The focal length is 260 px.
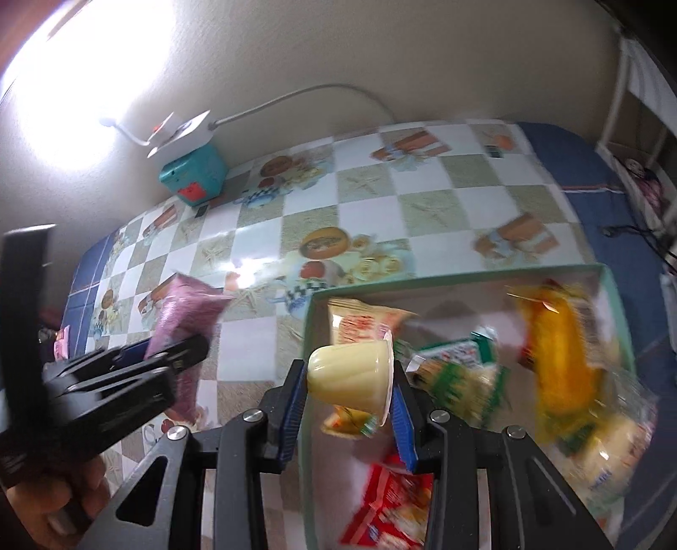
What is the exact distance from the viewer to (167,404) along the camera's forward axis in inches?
3.87

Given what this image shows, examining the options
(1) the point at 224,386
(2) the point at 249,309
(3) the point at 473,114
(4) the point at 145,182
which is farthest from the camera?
(4) the point at 145,182

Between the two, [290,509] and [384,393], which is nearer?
[384,393]

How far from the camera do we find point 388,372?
0.108m

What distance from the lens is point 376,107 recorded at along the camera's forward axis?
0.302m

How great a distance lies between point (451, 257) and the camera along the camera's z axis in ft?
0.739

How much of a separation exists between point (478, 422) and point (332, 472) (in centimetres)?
11.9

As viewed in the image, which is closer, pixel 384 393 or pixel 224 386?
pixel 384 393

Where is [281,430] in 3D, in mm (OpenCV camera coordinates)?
(-19, 41, 72)

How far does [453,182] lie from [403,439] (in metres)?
0.278

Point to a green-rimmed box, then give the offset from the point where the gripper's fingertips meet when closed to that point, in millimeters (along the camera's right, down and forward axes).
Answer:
(457, 277), offset (89, -53, 61)

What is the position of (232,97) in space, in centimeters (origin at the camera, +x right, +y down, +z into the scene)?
(-15.5, -28.2, 25.9)

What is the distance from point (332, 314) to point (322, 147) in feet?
0.866

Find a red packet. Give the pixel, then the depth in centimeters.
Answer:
(394, 504), 12.1 centimeters

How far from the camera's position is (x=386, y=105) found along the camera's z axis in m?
0.299

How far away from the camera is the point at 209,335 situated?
167mm

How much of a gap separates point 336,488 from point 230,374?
0.473ft

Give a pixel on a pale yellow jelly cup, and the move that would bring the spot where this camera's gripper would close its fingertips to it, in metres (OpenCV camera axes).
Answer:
[351,372], offset (0.003, -0.004, -0.018)

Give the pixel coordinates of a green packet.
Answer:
[457, 364]

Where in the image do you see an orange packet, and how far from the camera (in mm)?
(559, 351), 118 mm

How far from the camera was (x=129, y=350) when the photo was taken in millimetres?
143

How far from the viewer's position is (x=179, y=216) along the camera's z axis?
360mm
